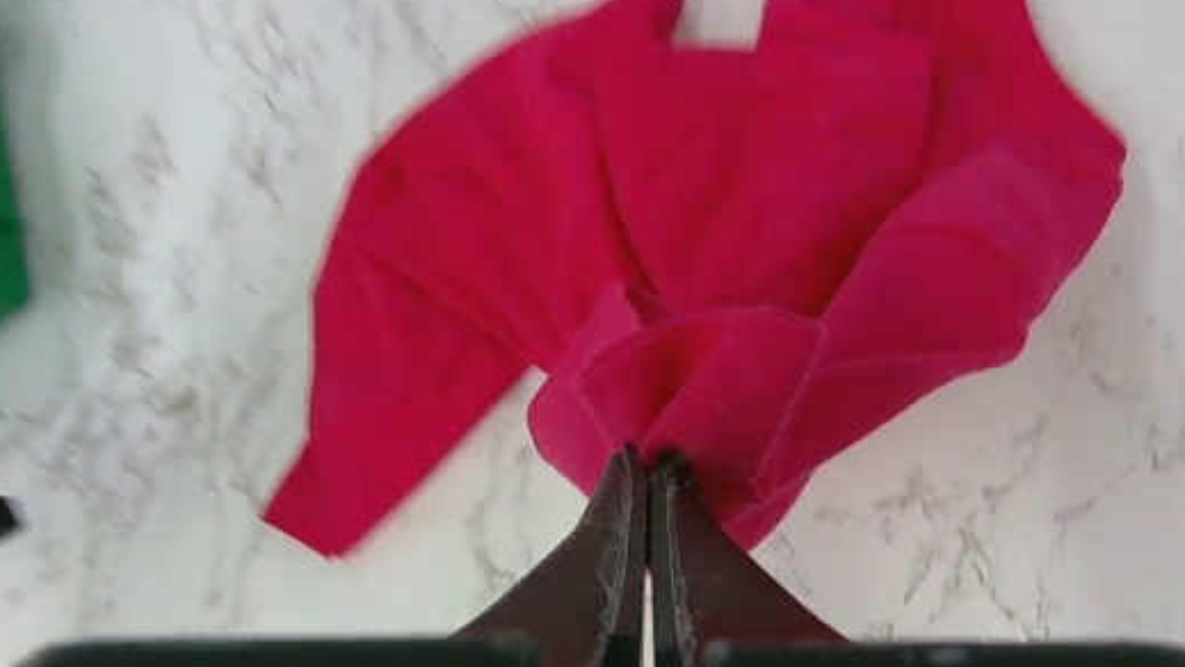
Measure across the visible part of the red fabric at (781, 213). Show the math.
Actual span: about 39.1 cm
Opposite edges: (285, 480), (1052, 68)
Span in the image = sqrt((1052 - 285)^2 + (480 - 68)^2) = 871 px
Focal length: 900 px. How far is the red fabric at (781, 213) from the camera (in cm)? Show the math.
Depth = focal length * actual span / span in the image = 900 * 39.1 / 871 = 40.4 cm
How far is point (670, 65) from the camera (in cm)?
41.3
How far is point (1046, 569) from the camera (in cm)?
33.7
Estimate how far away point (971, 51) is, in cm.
38.7
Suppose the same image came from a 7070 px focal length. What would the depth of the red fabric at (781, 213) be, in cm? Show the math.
Depth = focal length * actual span / span in the image = 7070 * 39.1 / 871 = 317.4 cm
